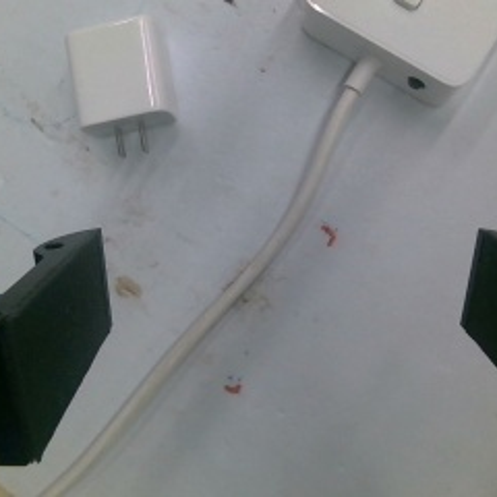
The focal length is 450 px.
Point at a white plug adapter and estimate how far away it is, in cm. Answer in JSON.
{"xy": [119, 65], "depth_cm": 21.9}
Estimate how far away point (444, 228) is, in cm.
22.7
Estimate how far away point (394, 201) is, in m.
0.23
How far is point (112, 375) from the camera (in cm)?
25.0
